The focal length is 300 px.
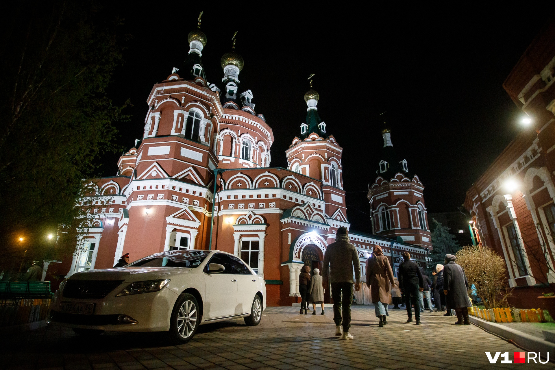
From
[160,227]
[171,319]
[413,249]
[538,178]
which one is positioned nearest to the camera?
[171,319]

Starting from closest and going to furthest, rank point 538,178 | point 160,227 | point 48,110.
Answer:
point 48,110, point 538,178, point 160,227

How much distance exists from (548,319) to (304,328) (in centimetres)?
505

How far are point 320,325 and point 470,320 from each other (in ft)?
14.1

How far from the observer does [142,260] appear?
6176 mm

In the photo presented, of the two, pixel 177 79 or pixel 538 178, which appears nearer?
pixel 538 178

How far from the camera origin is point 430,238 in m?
33.2

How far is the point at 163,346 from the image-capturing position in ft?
14.4

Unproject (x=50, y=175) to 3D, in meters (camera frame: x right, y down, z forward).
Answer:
(-4.86, -0.19, 6.39)

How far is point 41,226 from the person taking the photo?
6441 millimetres

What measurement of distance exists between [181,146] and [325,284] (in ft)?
45.3

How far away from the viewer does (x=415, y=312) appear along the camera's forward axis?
24.6 feet

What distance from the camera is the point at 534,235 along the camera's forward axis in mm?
9586

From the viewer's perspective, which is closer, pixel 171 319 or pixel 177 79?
pixel 171 319

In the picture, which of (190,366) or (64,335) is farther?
(64,335)

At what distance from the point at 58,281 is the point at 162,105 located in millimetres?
11660

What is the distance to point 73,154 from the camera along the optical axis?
7227mm

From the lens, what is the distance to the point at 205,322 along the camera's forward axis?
524cm

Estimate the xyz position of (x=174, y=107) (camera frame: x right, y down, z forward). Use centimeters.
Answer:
(-660, -499, 1911)

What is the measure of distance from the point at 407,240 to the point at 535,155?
2480cm

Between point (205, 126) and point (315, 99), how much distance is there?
15.3 metres

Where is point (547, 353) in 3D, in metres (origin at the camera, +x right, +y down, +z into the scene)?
(3.40, 2.13, 3.76)

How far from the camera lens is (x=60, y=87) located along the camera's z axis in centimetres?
627
